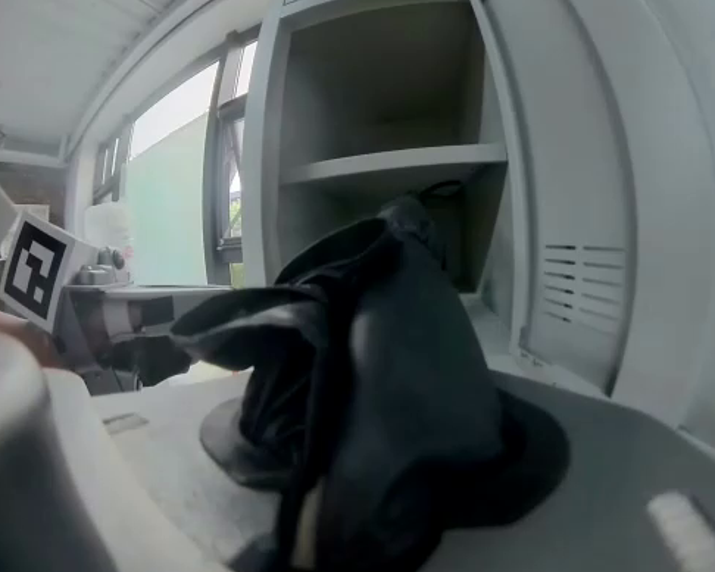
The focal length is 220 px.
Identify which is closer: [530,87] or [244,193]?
[530,87]

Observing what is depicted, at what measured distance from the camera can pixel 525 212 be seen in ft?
0.481

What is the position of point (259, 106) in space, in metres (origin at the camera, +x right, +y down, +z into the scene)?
(-0.117, -0.197, 0.194)

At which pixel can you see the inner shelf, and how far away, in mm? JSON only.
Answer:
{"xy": [396, 163], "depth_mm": 224}

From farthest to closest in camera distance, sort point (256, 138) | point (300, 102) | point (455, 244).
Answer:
point (455, 244) → point (300, 102) → point (256, 138)

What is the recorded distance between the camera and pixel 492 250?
286mm

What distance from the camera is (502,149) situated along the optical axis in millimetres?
186

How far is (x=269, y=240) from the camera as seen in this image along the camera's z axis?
0.760ft

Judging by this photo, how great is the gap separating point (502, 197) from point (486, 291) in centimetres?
16.6

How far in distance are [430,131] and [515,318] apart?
0.536 m

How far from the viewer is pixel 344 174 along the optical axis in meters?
0.243

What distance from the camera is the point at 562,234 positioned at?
123 mm

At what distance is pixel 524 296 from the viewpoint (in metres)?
0.161

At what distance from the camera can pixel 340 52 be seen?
0.228 metres

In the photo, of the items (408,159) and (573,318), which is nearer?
(573,318)

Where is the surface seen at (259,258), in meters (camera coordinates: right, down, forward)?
(-0.104, -0.028, 0.228)

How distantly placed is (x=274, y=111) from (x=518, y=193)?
27.2cm

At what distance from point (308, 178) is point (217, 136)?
1.397 meters
